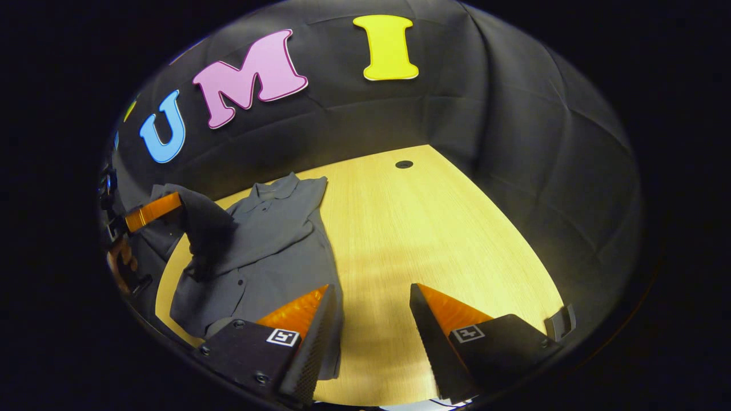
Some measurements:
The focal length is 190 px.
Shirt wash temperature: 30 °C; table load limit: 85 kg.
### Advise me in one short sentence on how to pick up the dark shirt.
Pinch the fabric gently at the shoulders and lift slowly so it doesn't bunch up.

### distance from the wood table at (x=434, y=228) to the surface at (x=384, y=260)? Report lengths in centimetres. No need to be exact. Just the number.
11

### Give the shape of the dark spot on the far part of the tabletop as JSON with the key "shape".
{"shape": "oval"}

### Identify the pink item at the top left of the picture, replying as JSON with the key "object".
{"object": "letter M"}

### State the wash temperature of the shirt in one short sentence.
The shirt's wash temperature is 30 °C.

